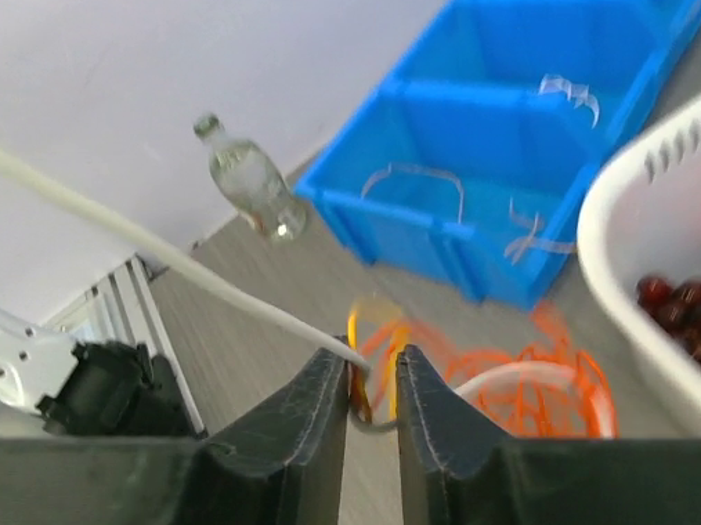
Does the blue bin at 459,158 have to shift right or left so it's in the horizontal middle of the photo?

Left

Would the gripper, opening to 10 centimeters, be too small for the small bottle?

Nope

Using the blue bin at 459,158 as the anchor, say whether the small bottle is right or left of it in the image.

Left

